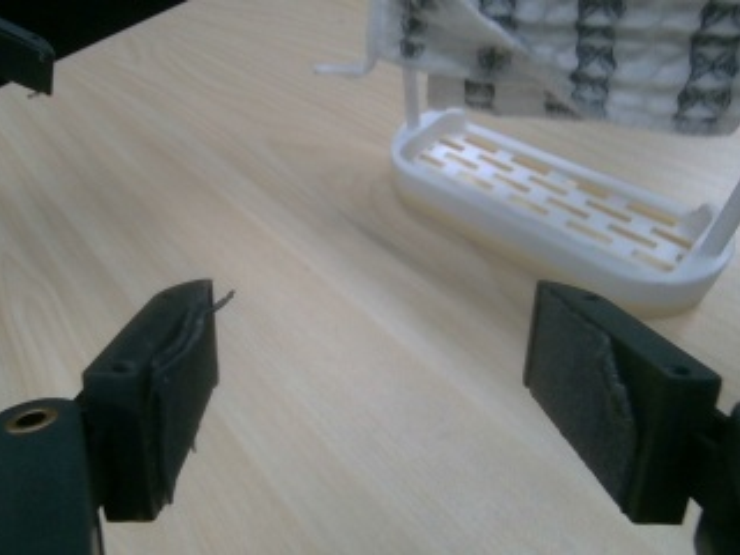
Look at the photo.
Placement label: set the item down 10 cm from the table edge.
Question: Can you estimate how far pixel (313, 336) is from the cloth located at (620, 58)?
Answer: 15.9 cm

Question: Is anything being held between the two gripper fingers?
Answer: No

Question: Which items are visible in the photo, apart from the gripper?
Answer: White rack, patterned cloth, wooden surface

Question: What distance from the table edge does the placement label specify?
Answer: 10 cm

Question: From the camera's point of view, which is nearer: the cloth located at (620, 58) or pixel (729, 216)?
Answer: The cloth located at (620, 58)

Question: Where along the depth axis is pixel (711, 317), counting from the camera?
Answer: 22.4 cm

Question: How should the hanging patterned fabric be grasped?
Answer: Gently pinch its lower edge

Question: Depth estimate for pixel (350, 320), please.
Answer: 23.7 cm

